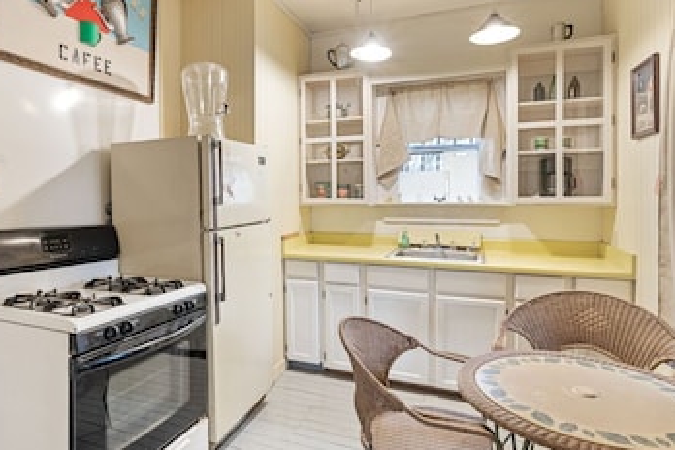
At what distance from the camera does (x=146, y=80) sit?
2.61 metres

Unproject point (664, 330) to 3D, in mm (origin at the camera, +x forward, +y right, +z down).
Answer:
(2006, 1289, 413)

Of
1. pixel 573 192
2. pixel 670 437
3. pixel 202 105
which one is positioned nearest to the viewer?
pixel 670 437

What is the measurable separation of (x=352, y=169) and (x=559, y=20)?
187cm

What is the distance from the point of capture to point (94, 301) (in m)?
1.65

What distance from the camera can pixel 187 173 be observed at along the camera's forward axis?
2132 mm

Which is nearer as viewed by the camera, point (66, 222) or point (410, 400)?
point (66, 222)

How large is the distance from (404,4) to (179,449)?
329cm

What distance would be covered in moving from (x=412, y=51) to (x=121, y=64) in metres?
2.30

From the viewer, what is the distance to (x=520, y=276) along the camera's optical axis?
2.93m

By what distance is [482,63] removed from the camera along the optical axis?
3453 millimetres

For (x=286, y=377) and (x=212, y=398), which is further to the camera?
(x=286, y=377)

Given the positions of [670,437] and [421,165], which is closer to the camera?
[670,437]

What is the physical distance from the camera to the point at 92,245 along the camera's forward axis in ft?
6.95

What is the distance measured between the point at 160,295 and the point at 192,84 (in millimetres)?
1429

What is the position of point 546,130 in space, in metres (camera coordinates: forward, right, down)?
(3.31, 1.44, -0.69)

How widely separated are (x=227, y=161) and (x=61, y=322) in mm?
1152

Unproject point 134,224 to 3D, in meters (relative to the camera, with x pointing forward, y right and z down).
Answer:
(2.27, -1.12, -0.01)

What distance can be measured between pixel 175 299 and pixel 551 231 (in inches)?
109

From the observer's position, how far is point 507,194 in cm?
338

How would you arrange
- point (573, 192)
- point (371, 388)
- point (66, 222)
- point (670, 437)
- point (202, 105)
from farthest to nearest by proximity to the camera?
point (573, 192) > point (202, 105) > point (66, 222) > point (371, 388) > point (670, 437)

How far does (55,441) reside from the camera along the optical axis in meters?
1.40

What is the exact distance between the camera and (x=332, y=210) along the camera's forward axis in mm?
3896
